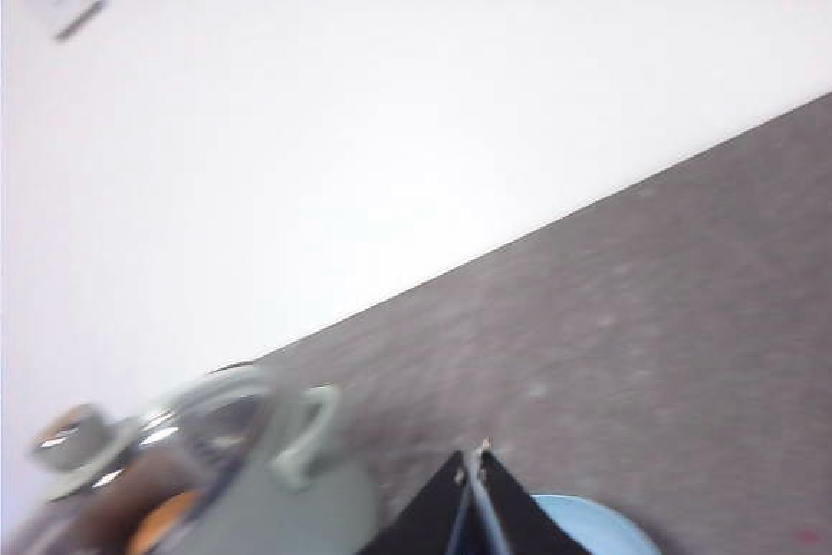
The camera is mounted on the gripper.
(1) Starting from the current fingertip position, how should the arm move in the gripper frame to reach the lid at pixel (145, 482)?
Solution: 9.6 inches left / 7.9 inches down / 11.9 inches forward
